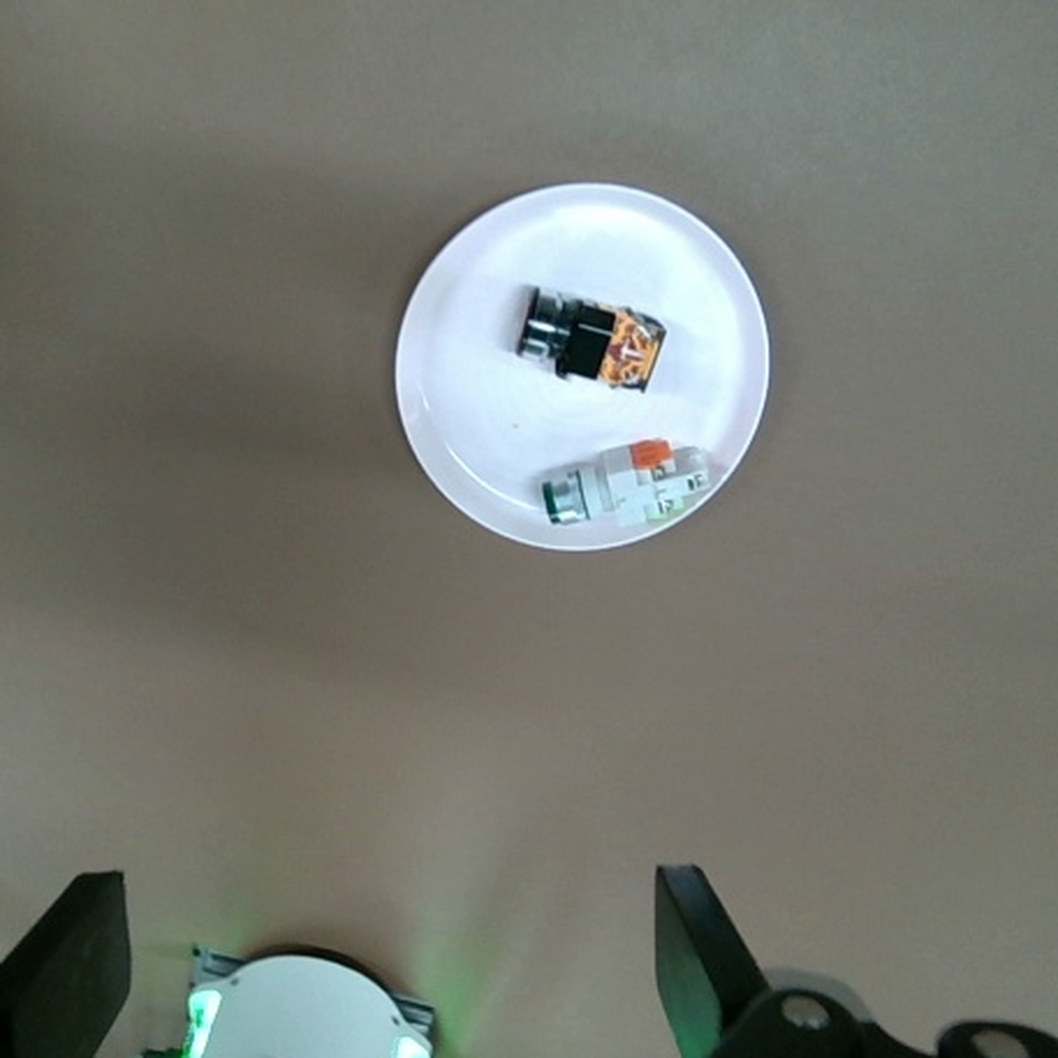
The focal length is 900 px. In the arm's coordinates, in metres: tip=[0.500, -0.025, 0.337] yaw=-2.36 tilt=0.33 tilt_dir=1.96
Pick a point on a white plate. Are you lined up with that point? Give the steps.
White plate: at (494, 422)
Spot straight below the gripper: (505, 406)
Error right in the picture ≈ -0.006 m
Error up in the picture ≈ -0.009 m
Picture right, in the arm's axes = (cos(yaw), sin(yaw)) = (cos(-2.36), sin(-2.36)) = (-0.710, -0.704)
Picture up, in the arm's axes = (-sin(yaw), cos(yaw)) = (0.704, -0.710)
Move = error right · picture right + error up · picture up = -0.006 · (-0.710, -0.704) + (-0.009) · (0.704, -0.710) = (-0.002, 0.011) m
New position = tip + move = (0.500, -0.025) + (-0.002, 0.011) = (0.498, -0.014) m
Length of the move = √((-0.002)² + 0.011²) = 0.011 m
Lined up (within 0.02 m)? 0.011 < 0.02, so yes
